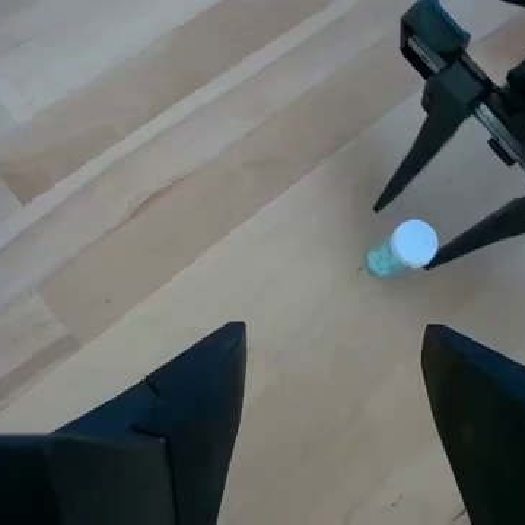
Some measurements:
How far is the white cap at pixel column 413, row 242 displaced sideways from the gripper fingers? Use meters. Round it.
Best guess: 0.06 meters to the right.
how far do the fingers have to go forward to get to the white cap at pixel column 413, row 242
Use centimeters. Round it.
16 centimeters forward.
